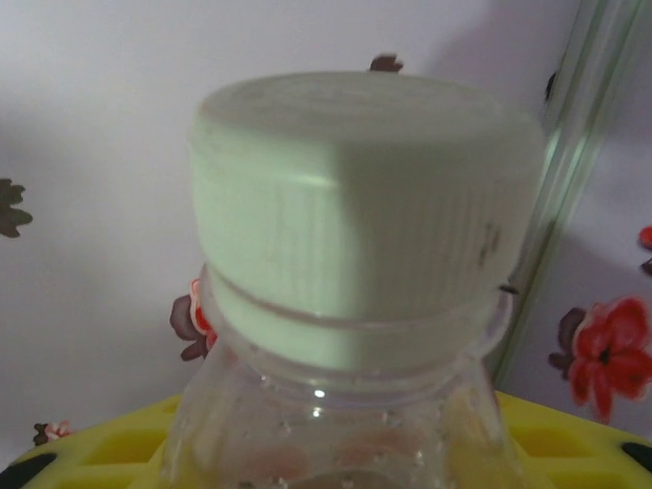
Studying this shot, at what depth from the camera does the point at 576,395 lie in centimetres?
37.2

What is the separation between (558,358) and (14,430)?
0.501 meters

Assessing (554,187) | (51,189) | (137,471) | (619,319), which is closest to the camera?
(137,471)

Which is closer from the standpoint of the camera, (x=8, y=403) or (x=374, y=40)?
(x=374, y=40)

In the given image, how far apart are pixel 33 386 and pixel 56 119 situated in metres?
0.230

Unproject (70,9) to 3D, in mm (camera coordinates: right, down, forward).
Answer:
(-143, -132, 229)

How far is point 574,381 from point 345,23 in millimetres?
364

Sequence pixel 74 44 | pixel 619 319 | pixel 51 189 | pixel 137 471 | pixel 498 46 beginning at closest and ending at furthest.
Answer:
pixel 137 471 < pixel 74 44 < pixel 51 189 < pixel 498 46 < pixel 619 319

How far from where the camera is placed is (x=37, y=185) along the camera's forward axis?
26.9cm

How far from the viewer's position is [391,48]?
283mm

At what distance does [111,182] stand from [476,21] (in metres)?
0.280

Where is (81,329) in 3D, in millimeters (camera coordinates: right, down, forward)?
(-197, 69, 328)

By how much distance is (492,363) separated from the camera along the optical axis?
1.493ft

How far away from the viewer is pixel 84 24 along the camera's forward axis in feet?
0.766

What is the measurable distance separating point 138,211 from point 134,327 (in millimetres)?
106

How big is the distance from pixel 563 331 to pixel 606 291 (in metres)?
0.063

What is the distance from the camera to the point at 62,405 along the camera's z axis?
359 mm

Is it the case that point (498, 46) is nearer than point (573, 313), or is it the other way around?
point (498, 46)

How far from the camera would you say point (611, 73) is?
1.001 feet

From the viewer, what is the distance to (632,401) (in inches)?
12.70

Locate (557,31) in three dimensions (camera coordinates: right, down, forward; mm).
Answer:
(177, -163, 307)

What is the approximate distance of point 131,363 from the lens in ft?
1.171

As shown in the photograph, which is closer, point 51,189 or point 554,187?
point 51,189
